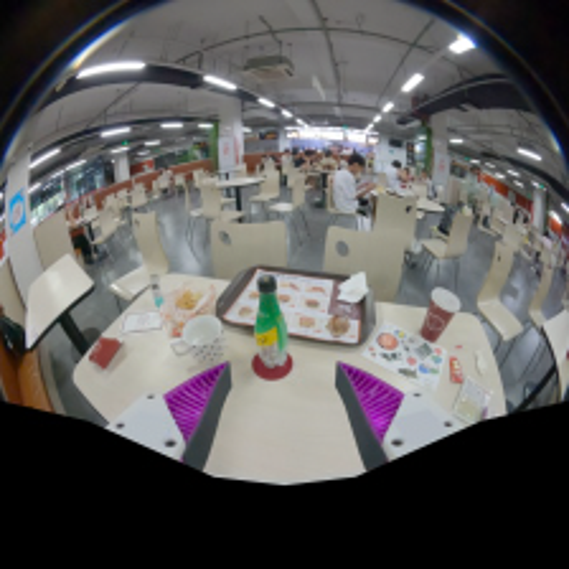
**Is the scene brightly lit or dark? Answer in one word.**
Bright

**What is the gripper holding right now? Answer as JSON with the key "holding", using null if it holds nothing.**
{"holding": null}

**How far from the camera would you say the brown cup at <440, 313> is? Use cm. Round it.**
43 cm.

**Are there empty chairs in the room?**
Yes, many empty chairs.

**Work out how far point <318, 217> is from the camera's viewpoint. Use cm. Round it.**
373 cm.

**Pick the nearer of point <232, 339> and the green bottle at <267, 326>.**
The green bottle at <267, 326>.

